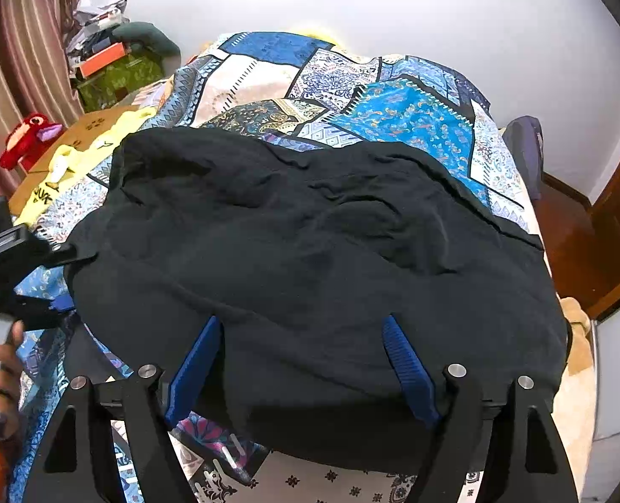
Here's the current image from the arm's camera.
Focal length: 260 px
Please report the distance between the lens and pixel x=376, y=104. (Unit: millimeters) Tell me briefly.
From where the picture was taken, pixel x=376, y=104 is about 375 mm away.
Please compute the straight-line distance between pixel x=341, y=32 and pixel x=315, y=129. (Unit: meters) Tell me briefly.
Pixel x=341, y=32 and pixel x=315, y=129 sit about 1.150 m from each other.
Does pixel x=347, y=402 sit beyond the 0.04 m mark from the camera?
yes
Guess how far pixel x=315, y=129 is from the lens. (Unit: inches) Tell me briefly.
Pixel x=315, y=129 is at a depth of 10.7 in.
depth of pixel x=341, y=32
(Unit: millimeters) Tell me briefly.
Pixel x=341, y=32 is at a depth of 931 mm.
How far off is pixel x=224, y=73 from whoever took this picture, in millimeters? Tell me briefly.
The distance between the lens and pixel x=224, y=73 is 424 mm.
